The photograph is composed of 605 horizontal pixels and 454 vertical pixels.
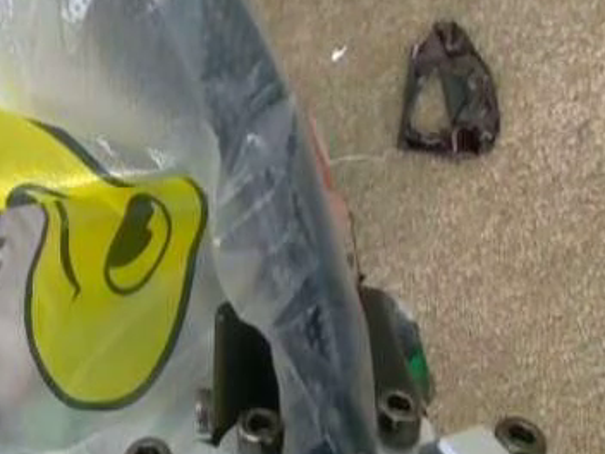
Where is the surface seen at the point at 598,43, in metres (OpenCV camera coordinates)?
(0.161, -0.074, 0.335)

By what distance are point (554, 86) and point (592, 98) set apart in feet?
0.065

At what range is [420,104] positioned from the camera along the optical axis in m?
0.369

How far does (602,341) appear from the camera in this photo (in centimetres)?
32.1

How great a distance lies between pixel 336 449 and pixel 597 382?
0.907ft

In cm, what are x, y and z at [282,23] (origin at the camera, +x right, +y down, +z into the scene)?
(-1.6, -10.7, 40.4)

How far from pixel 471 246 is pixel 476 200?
21 millimetres

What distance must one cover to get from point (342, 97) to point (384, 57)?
3.2 centimetres

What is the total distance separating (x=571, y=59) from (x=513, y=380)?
0.459ft

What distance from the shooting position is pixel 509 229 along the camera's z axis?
0.347 metres

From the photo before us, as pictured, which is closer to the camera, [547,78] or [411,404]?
[411,404]

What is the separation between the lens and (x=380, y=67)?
381 millimetres

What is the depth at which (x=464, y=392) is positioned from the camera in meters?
0.340

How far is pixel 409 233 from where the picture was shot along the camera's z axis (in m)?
0.365

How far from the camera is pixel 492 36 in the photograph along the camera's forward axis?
1.169ft

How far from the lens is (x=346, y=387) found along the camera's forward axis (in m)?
0.092

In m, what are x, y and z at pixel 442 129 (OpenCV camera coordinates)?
(0.085, -0.044, 0.363)

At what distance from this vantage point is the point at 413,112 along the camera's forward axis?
371 millimetres

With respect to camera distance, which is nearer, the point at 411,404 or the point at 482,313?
the point at 411,404

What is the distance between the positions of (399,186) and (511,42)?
3.49 inches

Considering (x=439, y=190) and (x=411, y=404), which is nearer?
(x=411, y=404)
